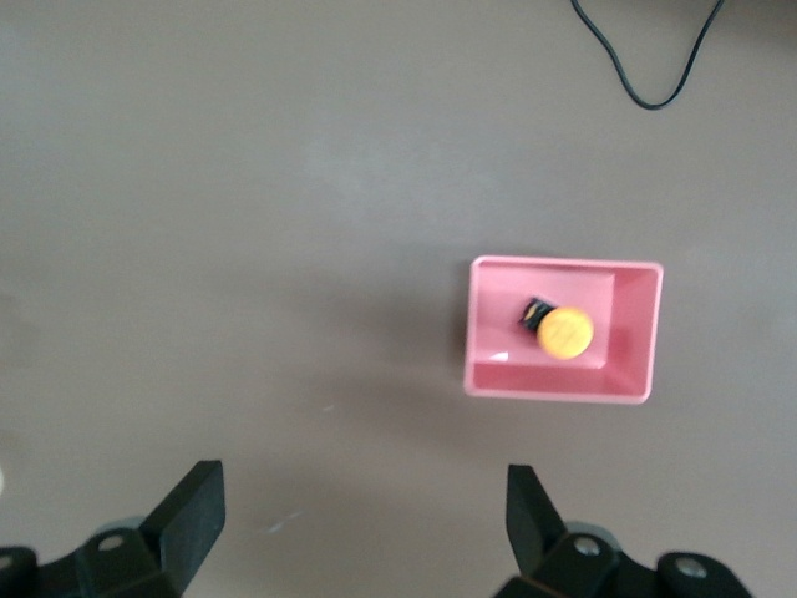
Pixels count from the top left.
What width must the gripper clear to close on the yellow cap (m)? 0.040 m
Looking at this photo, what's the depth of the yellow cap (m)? 0.356 m
